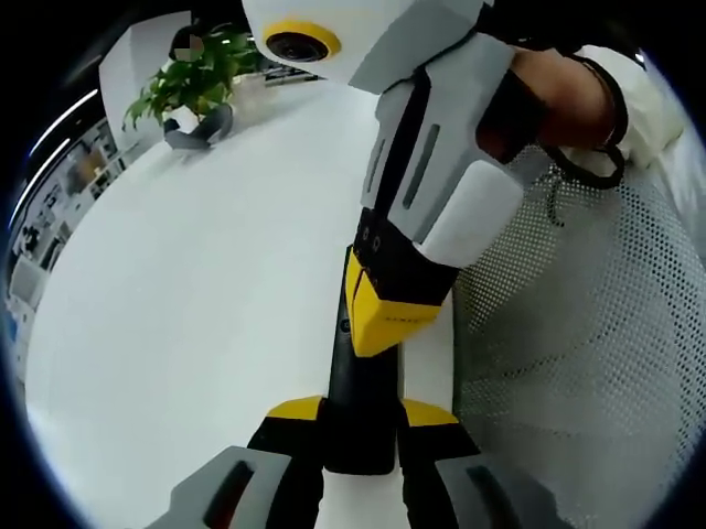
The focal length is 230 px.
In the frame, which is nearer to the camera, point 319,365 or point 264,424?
point 264,424

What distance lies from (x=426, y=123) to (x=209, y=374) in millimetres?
183

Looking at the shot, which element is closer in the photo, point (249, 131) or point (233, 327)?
point (233, 327)

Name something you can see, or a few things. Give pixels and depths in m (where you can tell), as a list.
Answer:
- grey pot (204, 127): 0.357 m
- black remote control (361, 380): 0.113 m
- white mesh chair (585, 353)
- green plant (188, 72)

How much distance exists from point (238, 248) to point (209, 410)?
0.142 meters

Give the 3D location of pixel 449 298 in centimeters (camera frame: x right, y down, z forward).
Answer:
(6.3, 1.2, 16.4)

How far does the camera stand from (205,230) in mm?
208

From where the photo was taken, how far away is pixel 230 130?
1.295 feet

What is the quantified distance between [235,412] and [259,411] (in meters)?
0.018

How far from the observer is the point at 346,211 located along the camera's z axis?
21.9cm

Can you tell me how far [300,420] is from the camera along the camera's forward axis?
0.079 metres

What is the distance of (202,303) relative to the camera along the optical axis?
0.520ft

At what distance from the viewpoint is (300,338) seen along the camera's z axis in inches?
5.78

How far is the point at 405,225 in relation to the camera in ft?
0.201

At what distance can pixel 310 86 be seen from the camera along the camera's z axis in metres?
0.785

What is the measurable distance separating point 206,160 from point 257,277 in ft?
1.141

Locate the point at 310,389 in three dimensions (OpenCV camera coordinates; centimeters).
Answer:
(-3.3, 6.5, 12.8)

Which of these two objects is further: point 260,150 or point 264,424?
point 260,150
